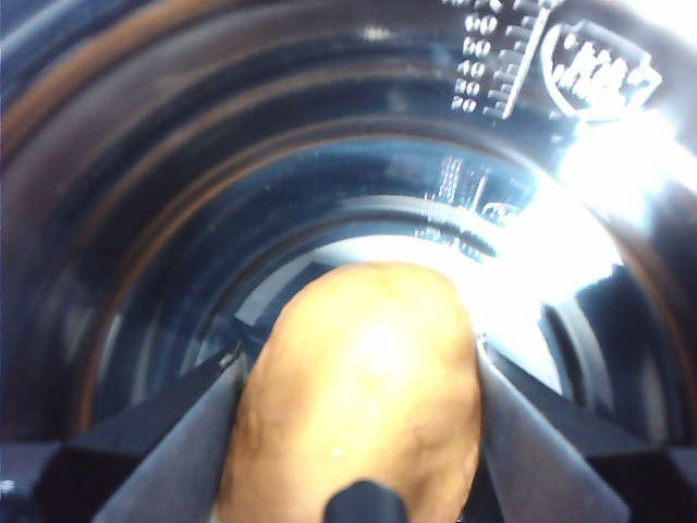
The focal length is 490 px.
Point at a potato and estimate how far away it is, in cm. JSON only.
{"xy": [361, 382], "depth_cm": 10.1}
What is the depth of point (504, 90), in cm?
12.8
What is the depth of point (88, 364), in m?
0.143
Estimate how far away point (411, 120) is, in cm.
14.8
